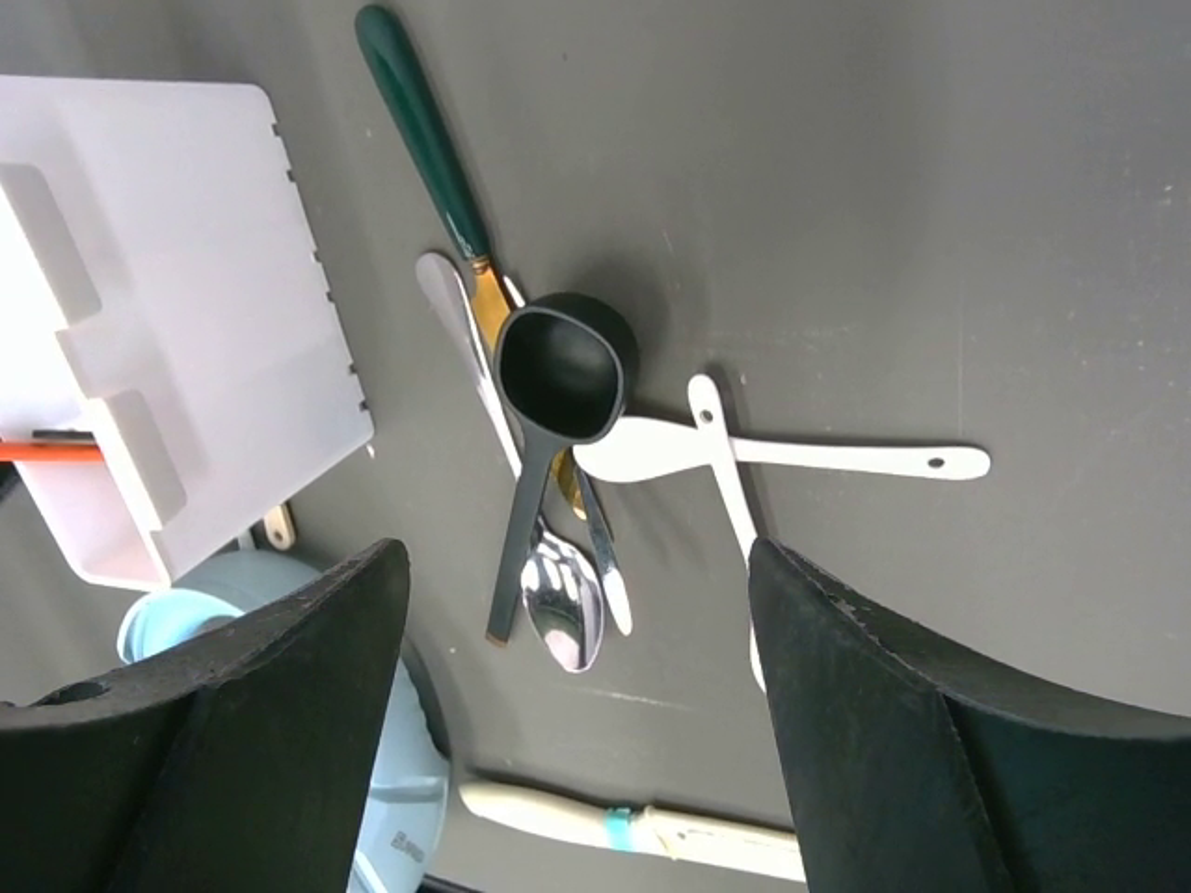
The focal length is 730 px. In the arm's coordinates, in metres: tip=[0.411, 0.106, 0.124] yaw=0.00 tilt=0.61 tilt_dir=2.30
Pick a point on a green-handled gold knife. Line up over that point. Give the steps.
Green-handled gold knife: at (386, 47)
Spot straight below the gripper: (711, 399)
Gap right in the picture ≈ -0.109 m
Gap up in the picture ≈ 0.100 m
Picture right, in the arm's axes = (cos(yaw), sin(yaw)) = (cos(0.00), sin(0.00)) = (1.000, 0.000)
Picture up, in the arm's axes = (-sin(yaw), cos(yaw)) = (0.000, 1.000)
Move = gap right * picture right + gap up * picture up = -0.109 * (1.000, 0.000) + 0.100 * (0.000, 1.000) = (-0.109, 0.100) m
Target = tip + move = (0.411, 0.106) + (-0.109, 0.100) = (0.302, 0.206) m
Distance to move = sqrt((-0.109)^2 + 0.100^2) = 0.148 m
Lined up already (within 0.02 m)? 0.148 >= 0.02, so no
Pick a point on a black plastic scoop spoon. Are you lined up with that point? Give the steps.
Black plastic scoop spoon: at (564, 348)
Spot straight below the gripper: (711, 399)
Gap right in the picture ≈ -0.048 m
Gap up in the picture ≈ 0.012 m
Picture right, in the arm's axes = (cos(yaw), sin(yaw)) = (cos(0.00), sin(0.00)) = (1.000, 0.000)
Picture up, in the arm's axes = (-sin(yaw), cos(yaw)) = (0.000, 1.000)
Move = gap right * picture right + gap up * picture up = -0.048 * (1.000, 0.000) + 0.012 * (0.000, 1.000) = (-0.048, 0.012) m
Target = tip + move = (0.411, 0.106) + (-0.048, 0.012) = (0.363, 0.118) m
Distance to move = sqrt((-0.048)^2 + 0.012^2) = 0.049 m
Lined up (within 0.02 m)? 0.049 >= 0.02, so no
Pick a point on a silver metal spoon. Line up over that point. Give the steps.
Silver metal spoon: at (561, 585)
Spot straight below the gripper: (711, 399)
Gap right in the picture ≈ -0.054 m
Gap up in the picture ≈ -0.087 m
Picture right, in the arm's axes = (cos(yaw), sin(yaw)) = (cos(0.00), sin(0.00)) = (1.000, 0.000)
Picture up, in the arm's axes = (-sin(yaw), cos(yaw)) = (0.000, 1.000)
Move = gap right * picture right + gap up * picture up = -0.054 * (1.000, 0.000) + (-0.087) * (0.000, 1.000) = (-0.054, -0.087) m
Target = tip + move = (0.411, 0.106) + (-0.054, -0.087) = (0.357, 0.019) m
Distance to move = sqrt((-0.054)^2 + (-0.087)^2) = 0.102 m
Lined up already (within 0.02 m)? 0.102 >= 0.02, so no
